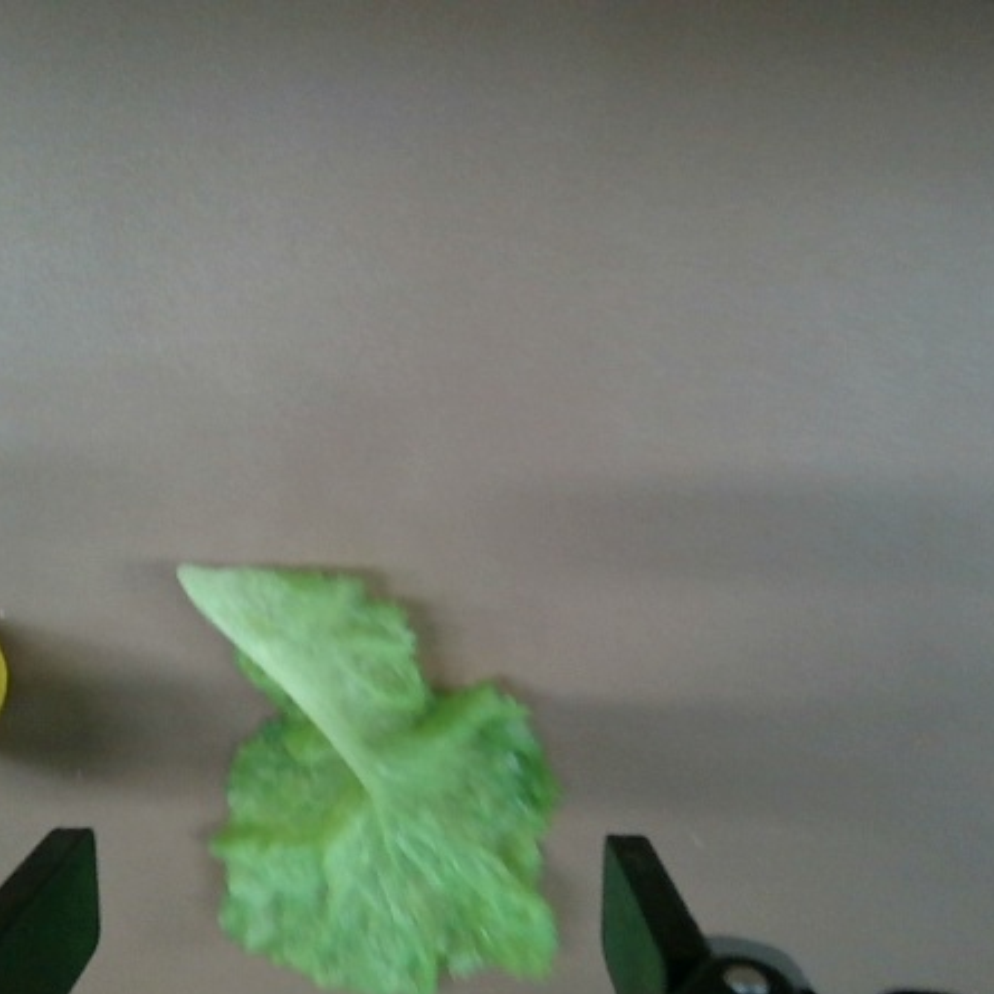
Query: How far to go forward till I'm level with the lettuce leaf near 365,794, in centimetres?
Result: 10.4 centimetres
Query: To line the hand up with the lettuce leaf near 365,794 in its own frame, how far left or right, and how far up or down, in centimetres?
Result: 0.4 centimetres to the left, 3.2 centimetres down
